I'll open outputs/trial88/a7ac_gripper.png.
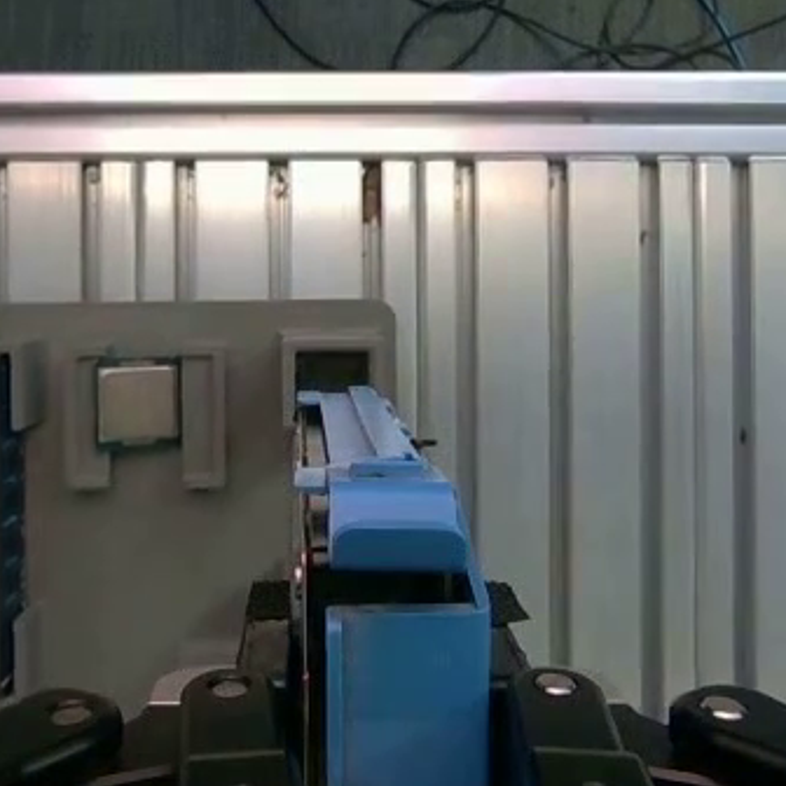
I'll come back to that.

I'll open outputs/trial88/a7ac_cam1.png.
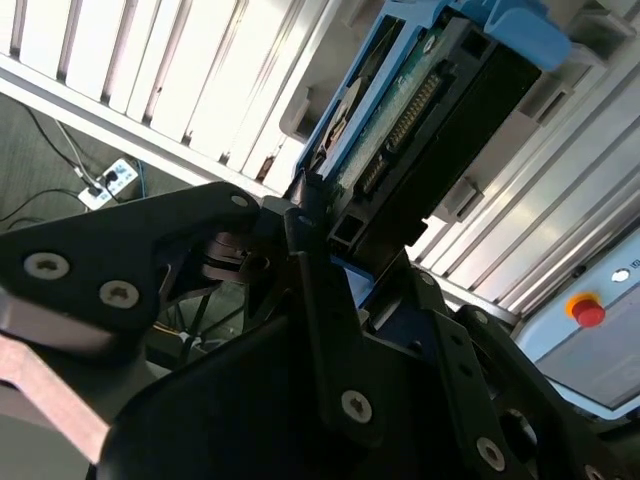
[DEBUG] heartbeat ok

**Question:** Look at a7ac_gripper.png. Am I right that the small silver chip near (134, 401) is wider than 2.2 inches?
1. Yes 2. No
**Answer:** 2.

